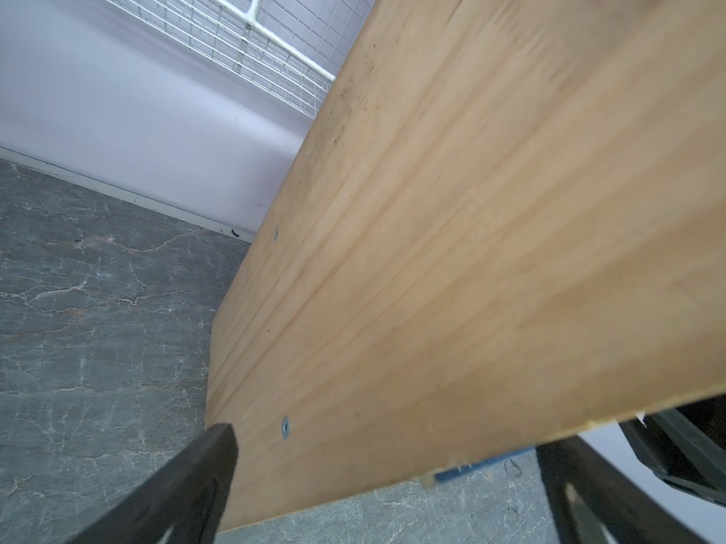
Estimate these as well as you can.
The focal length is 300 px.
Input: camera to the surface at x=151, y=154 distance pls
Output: About 400 millimeters.
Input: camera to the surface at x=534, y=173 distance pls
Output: About 80 millimeters.
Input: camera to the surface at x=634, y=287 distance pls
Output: About 58 millimeters.
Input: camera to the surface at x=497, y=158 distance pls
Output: About 91 millimeters.
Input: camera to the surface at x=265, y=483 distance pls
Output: About 188 millimeters.
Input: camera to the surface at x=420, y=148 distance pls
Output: About 122 millimeters.
